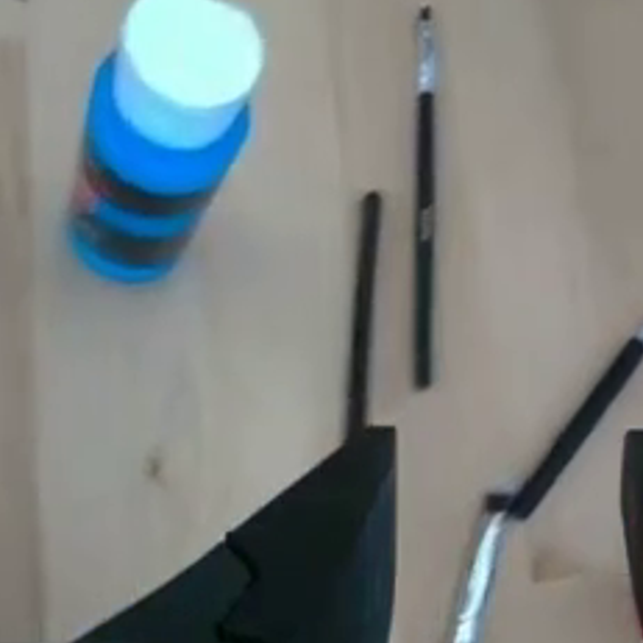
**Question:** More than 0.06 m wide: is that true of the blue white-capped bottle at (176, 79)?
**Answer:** No

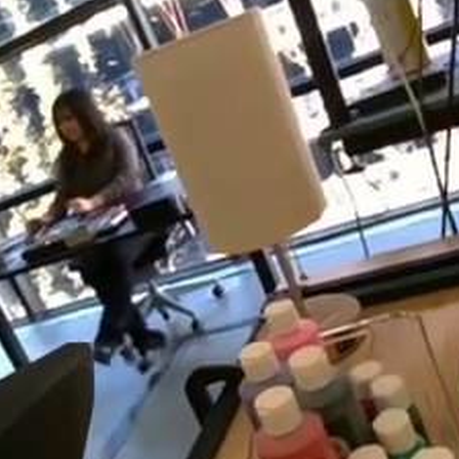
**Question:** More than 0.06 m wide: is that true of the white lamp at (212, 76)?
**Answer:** Yes

